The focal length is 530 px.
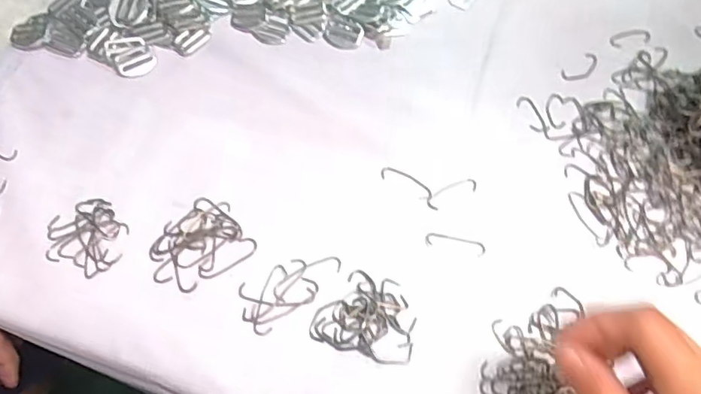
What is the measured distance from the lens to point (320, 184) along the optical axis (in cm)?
39.7

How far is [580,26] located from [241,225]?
0.34 m

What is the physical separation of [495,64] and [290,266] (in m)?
0.24

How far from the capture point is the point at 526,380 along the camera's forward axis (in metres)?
0.33

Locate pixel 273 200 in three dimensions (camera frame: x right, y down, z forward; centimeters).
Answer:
(-5.7, 0.3, 39.0)

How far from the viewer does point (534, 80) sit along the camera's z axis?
439 millimetres

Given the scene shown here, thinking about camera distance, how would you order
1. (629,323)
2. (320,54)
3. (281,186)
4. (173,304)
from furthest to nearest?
(320,54), (281,186), (173,304), (629,323)

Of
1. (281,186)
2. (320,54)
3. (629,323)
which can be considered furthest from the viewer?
(320,54)

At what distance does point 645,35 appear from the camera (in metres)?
0.46

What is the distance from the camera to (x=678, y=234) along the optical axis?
378mm

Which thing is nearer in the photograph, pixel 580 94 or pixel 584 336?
pixel 584 336

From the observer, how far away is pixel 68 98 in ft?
1.39

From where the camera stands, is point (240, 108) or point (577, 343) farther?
point (240, 108)

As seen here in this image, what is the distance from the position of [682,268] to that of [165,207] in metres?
0.37

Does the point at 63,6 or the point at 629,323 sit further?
the point at 63,6

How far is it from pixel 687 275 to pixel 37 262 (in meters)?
0.45

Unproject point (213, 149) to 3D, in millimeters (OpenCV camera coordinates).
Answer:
(-106, -37, 410)

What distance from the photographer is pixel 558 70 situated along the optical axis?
1.456 feet

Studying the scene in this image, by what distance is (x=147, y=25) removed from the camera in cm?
45.1

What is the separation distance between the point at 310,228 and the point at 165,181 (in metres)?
0.12

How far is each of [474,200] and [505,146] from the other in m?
0.06

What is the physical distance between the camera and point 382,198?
39.0cm

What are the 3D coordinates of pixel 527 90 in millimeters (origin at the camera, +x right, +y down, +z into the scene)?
(146, -87, 434)
